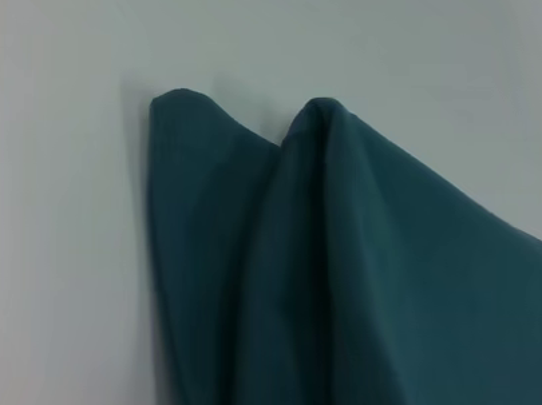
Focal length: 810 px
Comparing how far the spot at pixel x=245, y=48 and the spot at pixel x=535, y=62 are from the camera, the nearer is the spot at pixel x=245, y=48.
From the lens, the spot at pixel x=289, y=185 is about 30.9 centimeters away.
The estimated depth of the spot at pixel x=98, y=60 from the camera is 27.8 centimeters.
